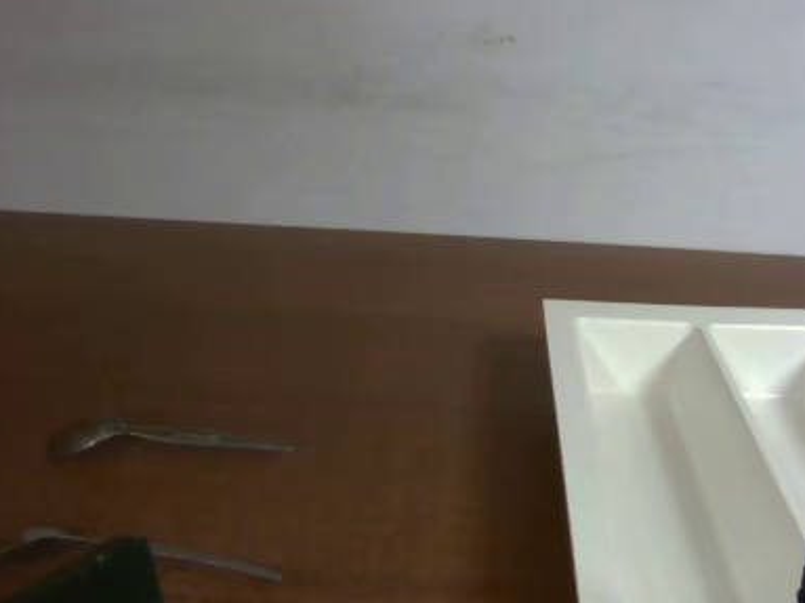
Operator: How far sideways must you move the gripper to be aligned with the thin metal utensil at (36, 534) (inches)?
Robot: left: 8.1
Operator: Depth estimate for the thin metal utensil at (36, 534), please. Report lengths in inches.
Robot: 12.2
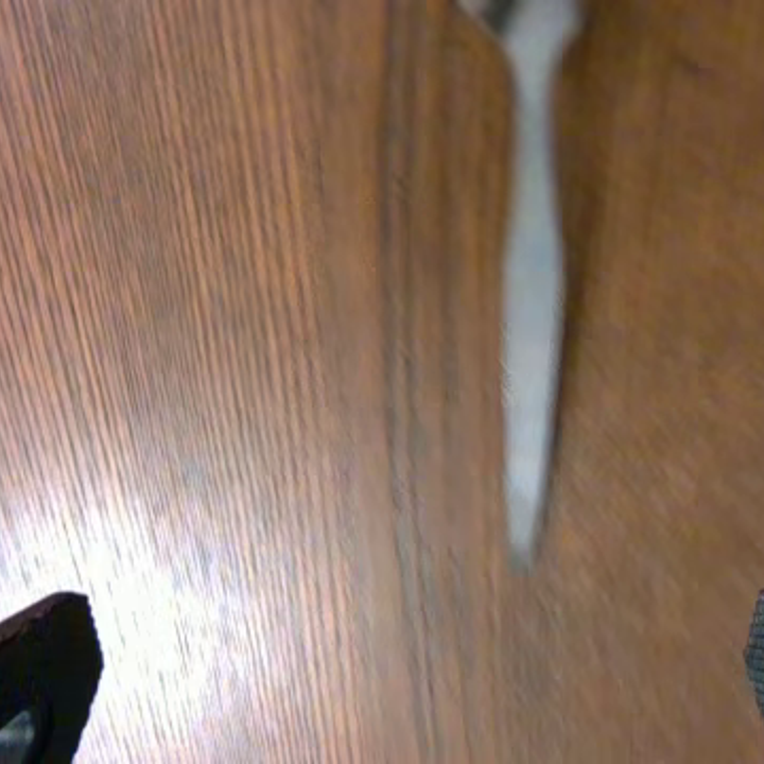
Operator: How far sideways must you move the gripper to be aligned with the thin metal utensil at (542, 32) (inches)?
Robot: right: 0.8
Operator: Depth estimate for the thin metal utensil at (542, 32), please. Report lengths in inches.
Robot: 4.4
